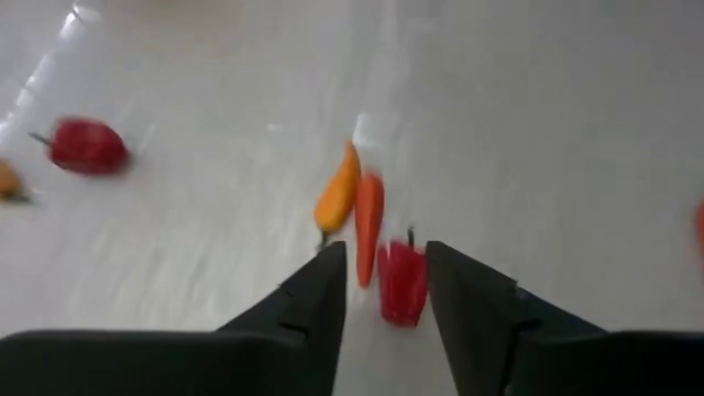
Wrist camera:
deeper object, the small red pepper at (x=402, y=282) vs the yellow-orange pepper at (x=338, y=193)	the yellow-orange pepper
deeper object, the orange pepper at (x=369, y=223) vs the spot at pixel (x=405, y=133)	the spot at pixel (x=405, y=133)
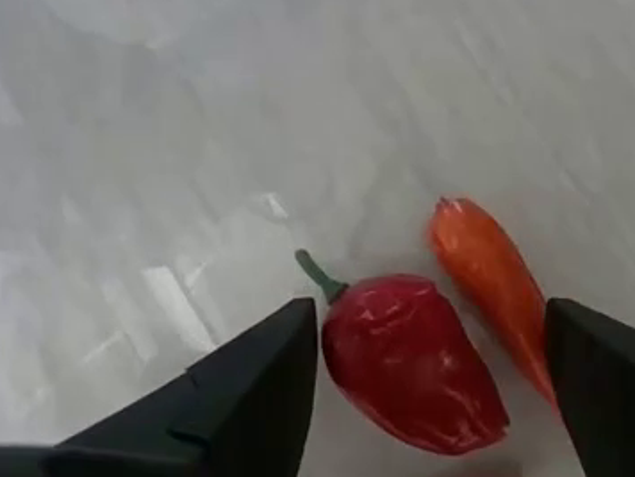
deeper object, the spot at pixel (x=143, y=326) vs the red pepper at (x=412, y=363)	the spot at pixel (x=143, y=326)
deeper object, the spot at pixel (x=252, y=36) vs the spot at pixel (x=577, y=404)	the spot at pixel (x=252, y=36)
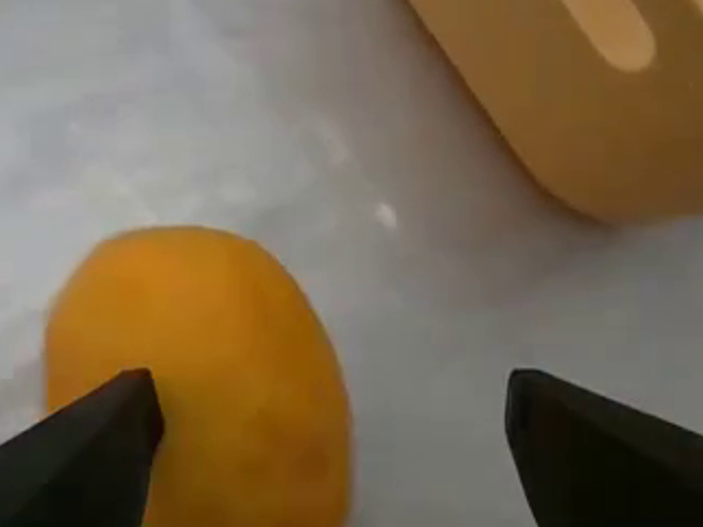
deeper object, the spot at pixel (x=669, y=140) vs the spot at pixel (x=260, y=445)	the spot at pixel (x=669, y=140)
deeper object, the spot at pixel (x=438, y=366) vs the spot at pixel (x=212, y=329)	the spot at pixel (x=438, y=366)
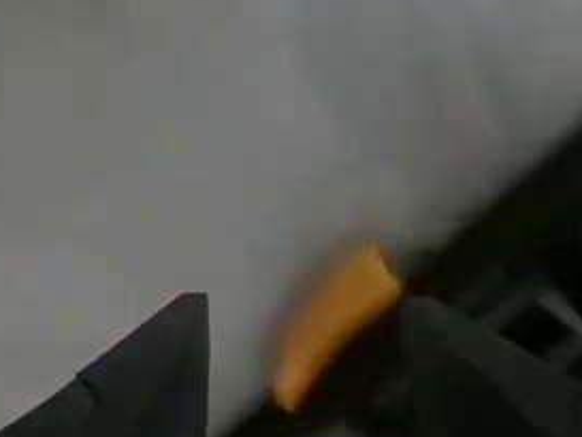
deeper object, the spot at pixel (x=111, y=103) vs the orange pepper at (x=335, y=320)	the orange pepper at (x=335, y=320)
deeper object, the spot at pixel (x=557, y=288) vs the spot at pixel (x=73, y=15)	the spot at pixel (x=557, y=288)
